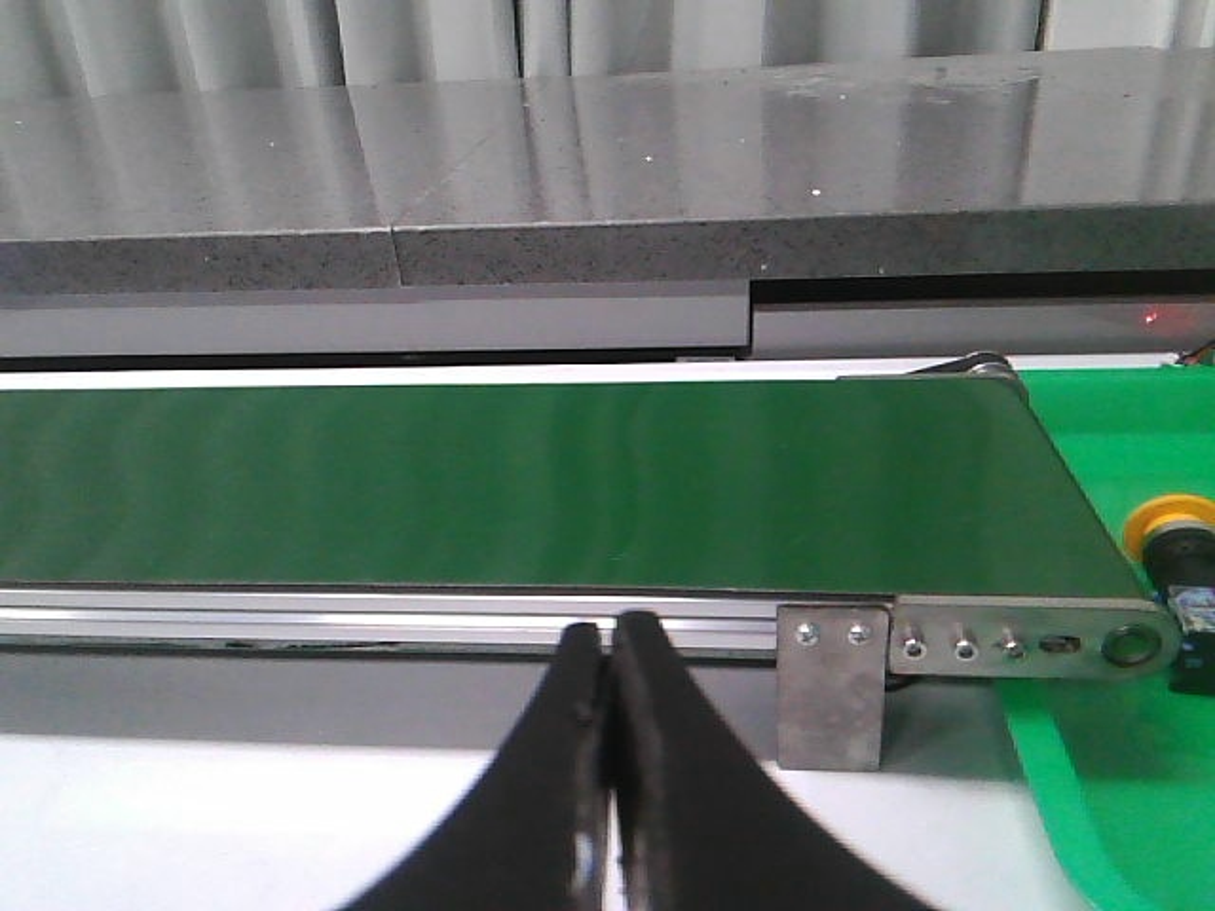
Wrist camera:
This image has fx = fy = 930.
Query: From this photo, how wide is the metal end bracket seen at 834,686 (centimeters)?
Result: 3.3
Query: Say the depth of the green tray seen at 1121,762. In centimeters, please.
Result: 30.4
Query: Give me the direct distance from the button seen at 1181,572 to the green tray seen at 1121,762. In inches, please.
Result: 3.1
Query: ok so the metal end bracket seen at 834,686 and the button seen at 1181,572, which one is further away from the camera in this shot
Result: button
